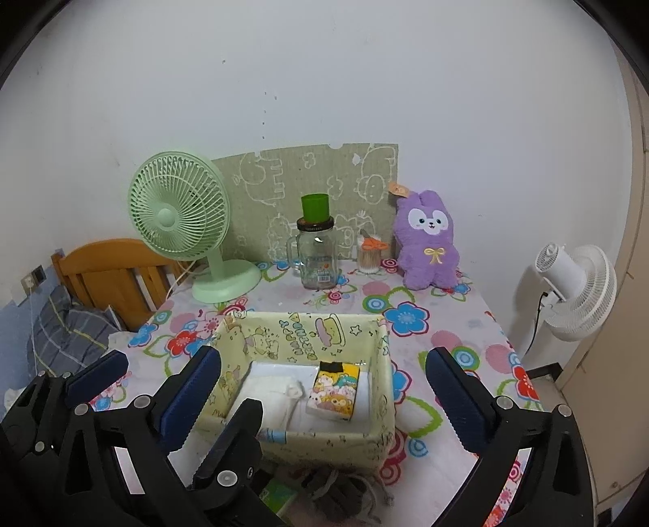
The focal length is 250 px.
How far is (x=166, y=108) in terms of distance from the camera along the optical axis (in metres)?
0.44

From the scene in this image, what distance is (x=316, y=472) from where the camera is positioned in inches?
7.14

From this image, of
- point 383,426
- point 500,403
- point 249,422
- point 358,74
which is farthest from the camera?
point 358,74

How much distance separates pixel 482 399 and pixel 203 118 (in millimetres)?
684

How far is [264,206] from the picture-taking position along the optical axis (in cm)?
58.5

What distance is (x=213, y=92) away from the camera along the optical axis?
0.43 metres

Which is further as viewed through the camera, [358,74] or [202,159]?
[358,74]

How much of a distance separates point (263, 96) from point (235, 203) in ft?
0.90

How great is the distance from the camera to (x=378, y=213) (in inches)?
22.51

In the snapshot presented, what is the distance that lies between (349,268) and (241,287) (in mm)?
251

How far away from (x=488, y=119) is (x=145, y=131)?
900 mm

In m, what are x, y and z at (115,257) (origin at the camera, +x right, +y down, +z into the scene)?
(-0.719, -0.070, 0.646)

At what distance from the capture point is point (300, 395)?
0.27 metres

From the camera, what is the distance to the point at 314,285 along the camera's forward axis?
0.51m

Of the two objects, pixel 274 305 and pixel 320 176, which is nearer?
pixel 274 305

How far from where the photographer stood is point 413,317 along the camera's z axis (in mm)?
415

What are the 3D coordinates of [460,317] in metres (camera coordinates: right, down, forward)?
(0.249, 0.072, 0.398)

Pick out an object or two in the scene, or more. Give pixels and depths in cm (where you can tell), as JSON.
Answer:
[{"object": "glass jar", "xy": [316, 256]}, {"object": "green fan", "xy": [179, 211], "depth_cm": 35.7}, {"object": "flowered worktop", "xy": [458, 337], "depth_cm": 35.9}, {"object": "purple plush rabbit", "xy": [426, 243], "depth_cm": 46.7}, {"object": "yellow cartoon-print box", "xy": [366, 357]}, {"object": "folded white cloth", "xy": [268, 389], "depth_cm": 27.2}]
